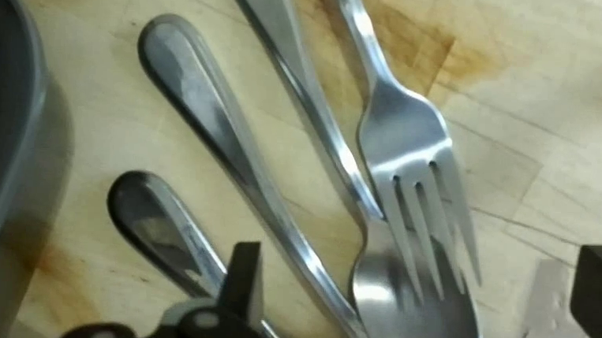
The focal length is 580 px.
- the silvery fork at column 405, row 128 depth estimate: 18.3 centimetres
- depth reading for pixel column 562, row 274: 17.2 centimetres
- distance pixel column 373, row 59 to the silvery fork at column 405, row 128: 2.4 centimetres
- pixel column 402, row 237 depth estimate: 18.2 centimetres
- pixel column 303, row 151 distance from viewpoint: 19.3 centimetres
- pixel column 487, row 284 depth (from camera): 17.8 centimetres
